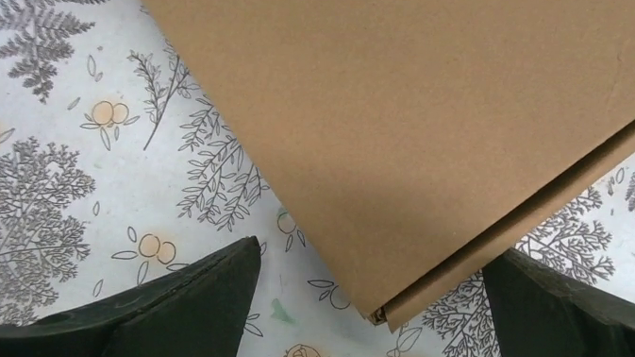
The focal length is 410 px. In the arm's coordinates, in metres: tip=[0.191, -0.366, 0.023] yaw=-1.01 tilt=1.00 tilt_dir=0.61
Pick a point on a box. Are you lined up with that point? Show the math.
Box: at (432, 97)
Where the gripper would land if lowered vertically: (368, 252)
Gap right in the picture ~ 0.021 m
Gap up in the picture ~ 0.049 m
Picture right, in the arm's axes = (cos(yaw), sin(yaw)) = (cos(-1.01), sin(-1.01)) = (0.532, -0.847)
Picture up, in the arm's axes = (-sin(yaw), cos(yaw)) = (0.847, 0.532)
Move = gap right * picture right + gap up * picture up = 0.021 * (0.532, -0.847) + 0.049 * (0.847, 0.532) = (0.053, 0.008) m
New position = tip + move = (0.191, -0.366) + (0.053, 0.008) = (0.244, -0.358) m
Distance to move = sqrt(0.053**2 + 0.008**2) = 0.054 m
Lined up (within 0.02 m)? 0.054 >= 0.02, so no
